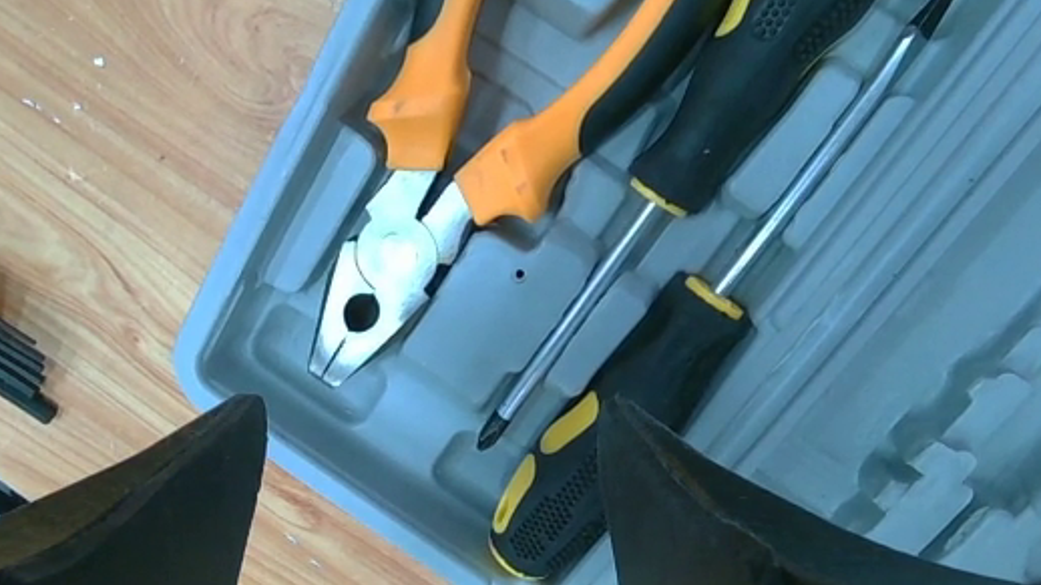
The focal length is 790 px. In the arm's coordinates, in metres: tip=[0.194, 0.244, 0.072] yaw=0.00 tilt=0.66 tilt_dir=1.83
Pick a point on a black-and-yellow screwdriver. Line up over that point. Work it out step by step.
Black-and-yellow screwdriver: at (666, 364)
Where the gripper would land: (469, 357)
Error right in the picture ~ 0.046 m
Error up in the picture ~ 0.002 m
Picture right, in the arm's axes = (cos(yaw), sin(yaw)) = (cos(0.00), sin(0.00)) = (1.000, 0.000)
Picture up, in the arm's axes = (-sin(yaw), cos(yaw)) = (0.000, 1.000)
Move = error right * picture right + error up * picture up = 0.046 * (1.000, 0.000) + 0.002 * (0.000, 1.000) = (0.046, 0.002) m
New position = tip + move = (0.194, 0.244) + (0.046, 0.002) = (0.240, 0.246) m
Distance to move = sqrt(0.046**2 + 0.002**2) = 0.046 m
Already lined up (within 0.02 m)? 0.046 >= 0.02, so no
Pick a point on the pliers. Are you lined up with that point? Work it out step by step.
Pliers: at (425, 208)
Where the gripper would land: (469, 357)
Error right in the picture ~ -0.010 m
Error up in the picture ~ 0.035 m
Picture right, in the arm's axes = (cos(yaw), sin(yaw)) = (cos(0.00), sin(0.00)) = (1.000, 0.000)
Picture up, in the arm's axes = (-sin(yaw), cos(yaw)) = (0.000, 1.000)
Move = error right * picture right + error up * picture up = -0.010 * (1.000, 0.000) + 0.035 * (0.000, 1.000) = (-0.010, 0.035) m
New position = tip + move = (0.194, 0.244) + (-0.010, 0.035) = (0.184, 0.279) m
Distance to move = sqrt((-0.010)**2 + 0.035**2) = 0.036 m
Lined up (within 0.02 m)? 0.036 >= 0.02, so no
